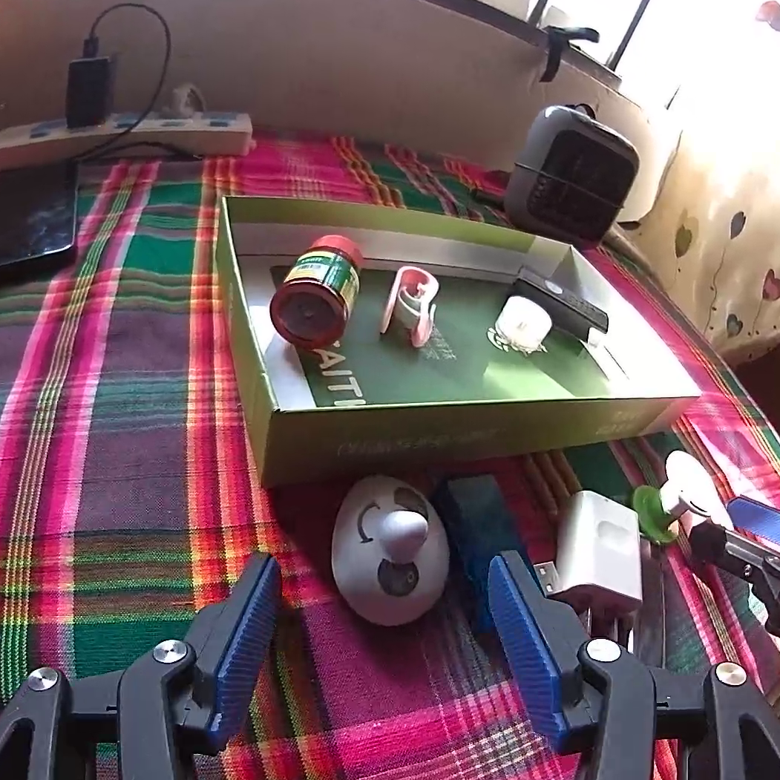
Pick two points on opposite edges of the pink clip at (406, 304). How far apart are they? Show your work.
Physical size ≈ 2.2 cm
Opposite edges: (388, 300), (433, 311)
Size in the image = sqrt((433 - 388)^2 + (311 - 300)^2) = 46 px
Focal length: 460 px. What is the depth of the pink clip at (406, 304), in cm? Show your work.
Distance = focal length * physical size / size in the image = 460 * 2.2 / 46 = 22.0 cm
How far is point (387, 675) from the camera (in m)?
0.117
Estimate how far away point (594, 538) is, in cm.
14.5
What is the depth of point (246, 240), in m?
0.209
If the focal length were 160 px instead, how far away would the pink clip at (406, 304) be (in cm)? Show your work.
Distance = focal length * physical size / size in the image = 160 * 2.2 / 46 = 7.7 cm
